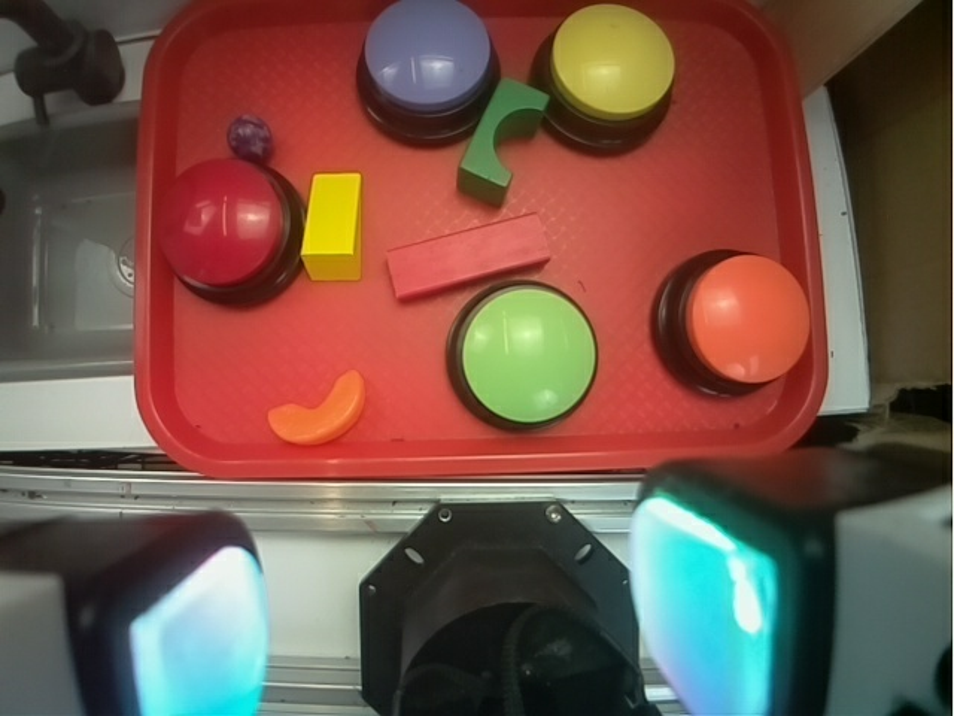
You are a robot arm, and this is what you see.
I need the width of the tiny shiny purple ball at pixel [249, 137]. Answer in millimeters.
about 26 mm
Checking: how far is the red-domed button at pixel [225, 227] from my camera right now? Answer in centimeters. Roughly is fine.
about 27 cm
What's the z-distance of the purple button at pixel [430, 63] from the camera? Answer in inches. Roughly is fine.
about 11 in
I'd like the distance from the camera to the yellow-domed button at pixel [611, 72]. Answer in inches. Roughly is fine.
about 11 in
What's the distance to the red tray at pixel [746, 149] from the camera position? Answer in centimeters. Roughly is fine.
about 31 cm
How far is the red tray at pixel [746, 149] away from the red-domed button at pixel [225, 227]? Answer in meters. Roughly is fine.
about 0.33 m
